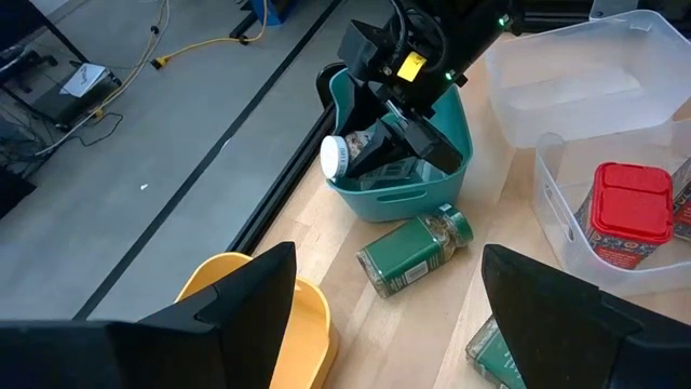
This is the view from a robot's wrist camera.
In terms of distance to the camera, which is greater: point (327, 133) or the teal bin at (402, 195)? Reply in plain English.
Point (327, 133) is more distant.
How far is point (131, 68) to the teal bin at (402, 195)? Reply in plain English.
~324 centimeters
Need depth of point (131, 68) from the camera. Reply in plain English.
Estimated at 281 centimeters.
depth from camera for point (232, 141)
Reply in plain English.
Roughly 199 centimeters.
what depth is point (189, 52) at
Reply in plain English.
Maybe 271 centimeters.
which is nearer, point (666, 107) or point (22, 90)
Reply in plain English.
Point (666, 107) is closer to the camera.
